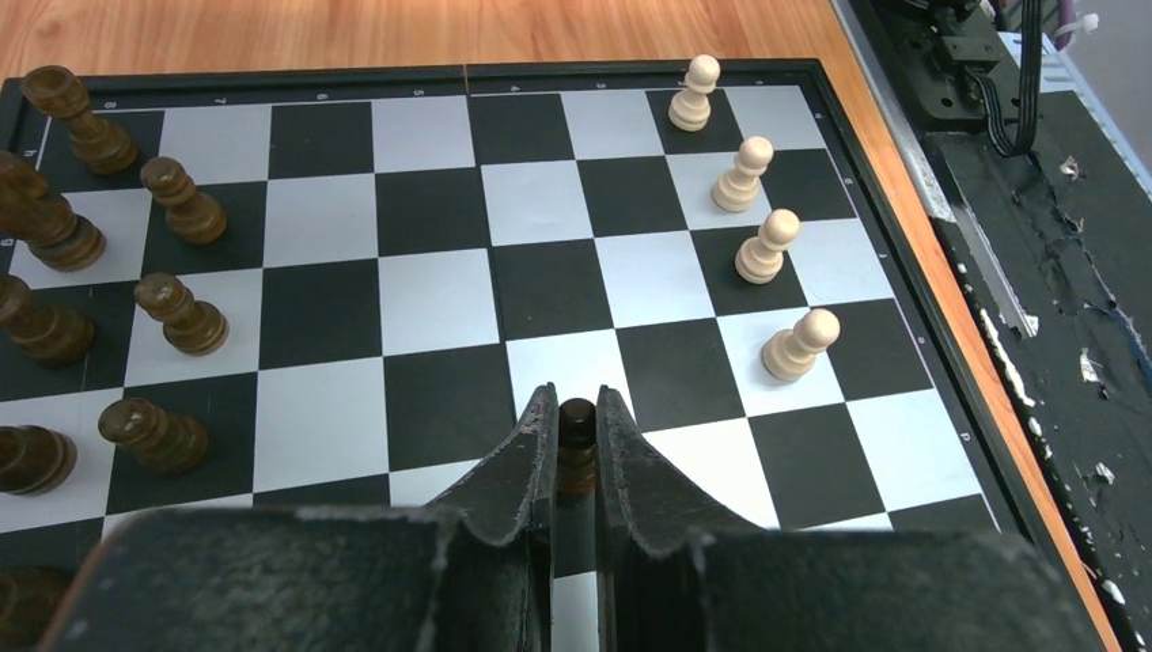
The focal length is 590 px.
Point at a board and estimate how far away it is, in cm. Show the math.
Location: (435, 285)
Opposite edges: (88, 316), (939, 312)
Span in pixels = √((939 − 88)² + (316 − 312)²) = 851 px
True span ≈ 27.7 cm
Depth = focal length × true span / span in pixels = 590 × 27.7 / 851 = 19.2 cm
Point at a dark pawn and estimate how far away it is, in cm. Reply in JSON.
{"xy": [576, 438], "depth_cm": 14.0}
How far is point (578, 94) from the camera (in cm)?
23.7
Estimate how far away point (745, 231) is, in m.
0.22
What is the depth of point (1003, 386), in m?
0.23
